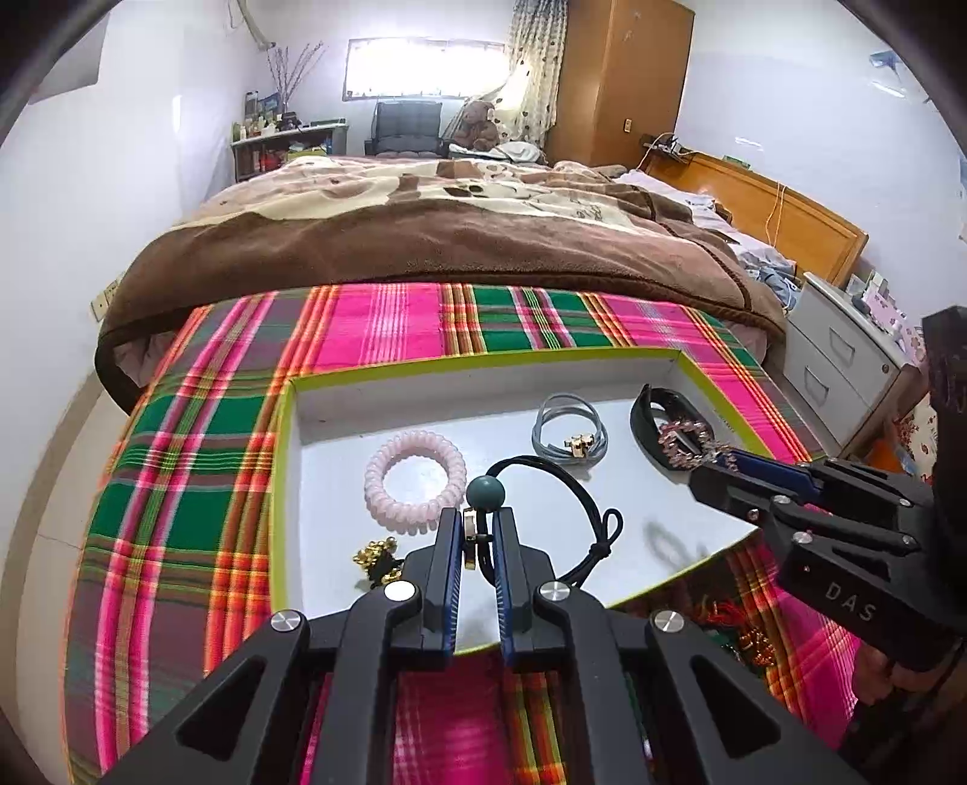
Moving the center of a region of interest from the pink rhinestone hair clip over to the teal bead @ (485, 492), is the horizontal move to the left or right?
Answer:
left
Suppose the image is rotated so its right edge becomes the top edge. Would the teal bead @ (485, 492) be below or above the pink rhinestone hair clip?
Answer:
below
